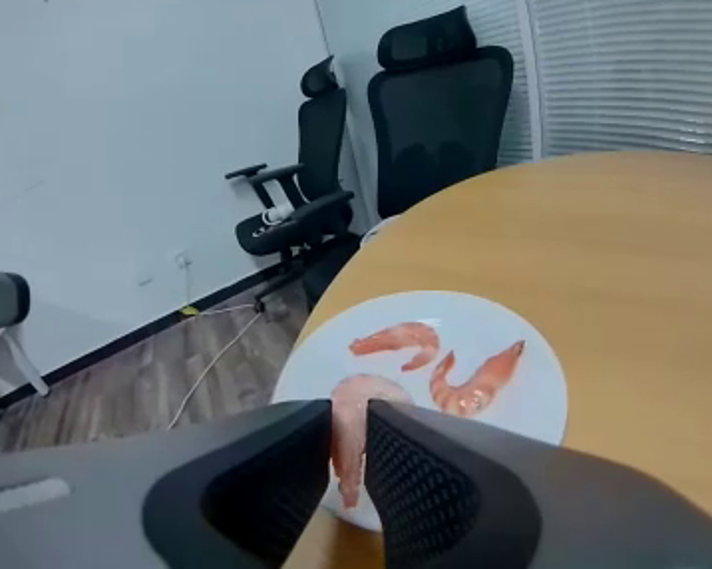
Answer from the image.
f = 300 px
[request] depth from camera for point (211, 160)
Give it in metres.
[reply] 1.40 metres
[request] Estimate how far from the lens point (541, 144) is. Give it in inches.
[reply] 28 inches
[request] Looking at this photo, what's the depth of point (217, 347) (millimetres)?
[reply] 1388 millimetres
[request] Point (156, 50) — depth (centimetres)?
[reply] 104 centimetres
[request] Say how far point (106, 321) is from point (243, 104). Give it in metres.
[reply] 1.43 metres
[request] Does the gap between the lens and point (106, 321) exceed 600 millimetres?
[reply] yes
